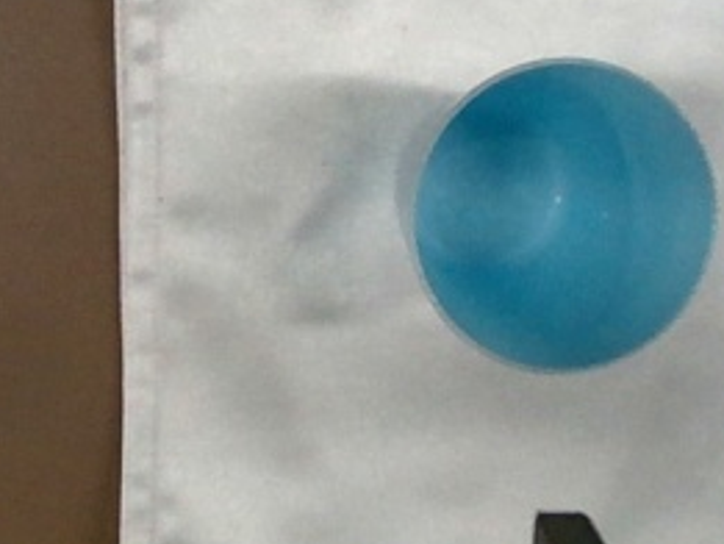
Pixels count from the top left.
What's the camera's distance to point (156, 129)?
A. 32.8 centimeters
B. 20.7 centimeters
A
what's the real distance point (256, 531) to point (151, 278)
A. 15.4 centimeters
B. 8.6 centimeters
B
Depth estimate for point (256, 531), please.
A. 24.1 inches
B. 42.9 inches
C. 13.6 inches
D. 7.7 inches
C
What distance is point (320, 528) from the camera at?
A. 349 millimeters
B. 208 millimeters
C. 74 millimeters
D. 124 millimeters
A
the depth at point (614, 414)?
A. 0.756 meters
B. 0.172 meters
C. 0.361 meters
C
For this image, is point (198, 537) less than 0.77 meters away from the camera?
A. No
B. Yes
B
